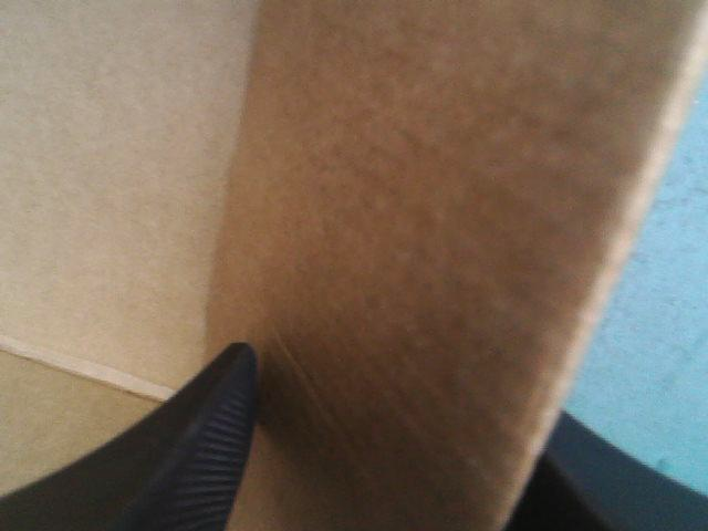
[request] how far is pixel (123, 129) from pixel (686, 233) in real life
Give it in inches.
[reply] about 8.1 in
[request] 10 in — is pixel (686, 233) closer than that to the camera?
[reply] yep
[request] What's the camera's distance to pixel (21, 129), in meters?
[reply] about 0.208 m
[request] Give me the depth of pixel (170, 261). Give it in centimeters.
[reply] about 20.7 cm
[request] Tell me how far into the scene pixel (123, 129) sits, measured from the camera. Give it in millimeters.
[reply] about 204 mm
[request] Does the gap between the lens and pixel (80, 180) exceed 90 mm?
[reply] yep
